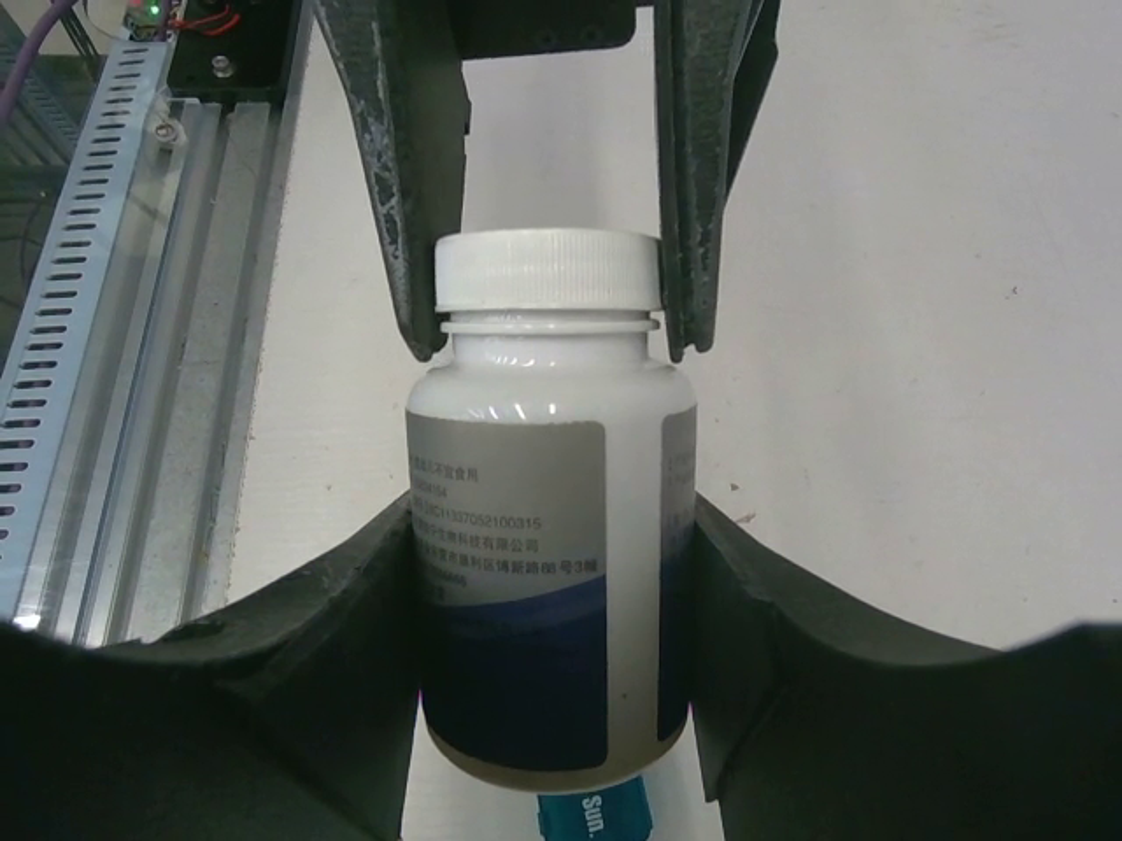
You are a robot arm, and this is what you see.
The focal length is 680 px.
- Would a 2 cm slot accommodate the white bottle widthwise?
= no
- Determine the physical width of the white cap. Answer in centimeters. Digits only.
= 1.1
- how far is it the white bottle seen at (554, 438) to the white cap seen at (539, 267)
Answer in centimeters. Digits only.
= 2.5
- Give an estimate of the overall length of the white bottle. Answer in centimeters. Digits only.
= 8.6
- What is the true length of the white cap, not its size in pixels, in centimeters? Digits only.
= 3.5
